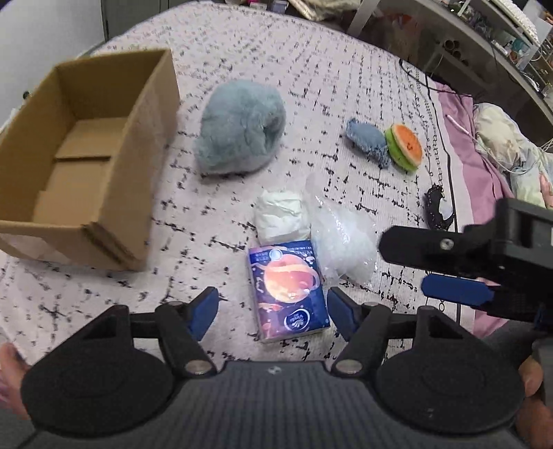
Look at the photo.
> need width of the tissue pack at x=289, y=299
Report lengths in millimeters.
50 mm.
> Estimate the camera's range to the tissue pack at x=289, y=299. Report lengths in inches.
7.0 in.
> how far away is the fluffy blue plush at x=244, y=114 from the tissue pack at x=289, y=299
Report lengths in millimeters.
148 mm.
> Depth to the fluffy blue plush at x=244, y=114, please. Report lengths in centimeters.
19.3 cm.
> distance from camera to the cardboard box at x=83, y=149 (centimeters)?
22.7 cm.
